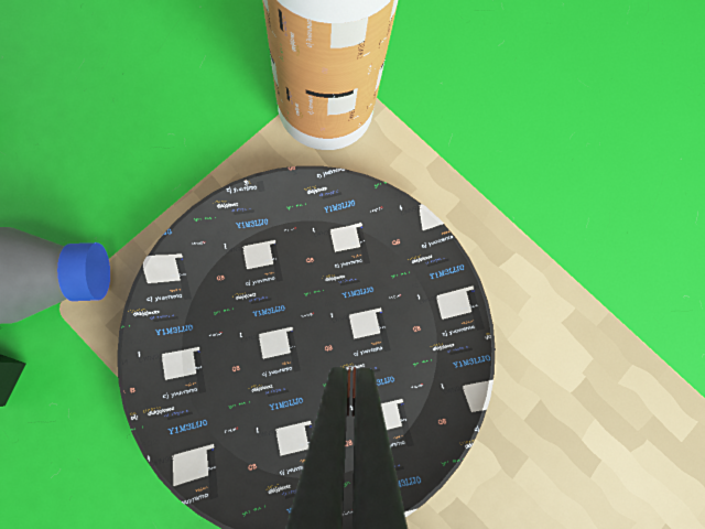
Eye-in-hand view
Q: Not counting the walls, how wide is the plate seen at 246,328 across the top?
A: 20 centimeters
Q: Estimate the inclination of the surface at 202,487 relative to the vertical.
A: 58°
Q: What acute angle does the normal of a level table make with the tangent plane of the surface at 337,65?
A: 0°
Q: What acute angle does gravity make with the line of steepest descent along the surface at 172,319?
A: 64°
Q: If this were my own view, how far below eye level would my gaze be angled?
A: 76°
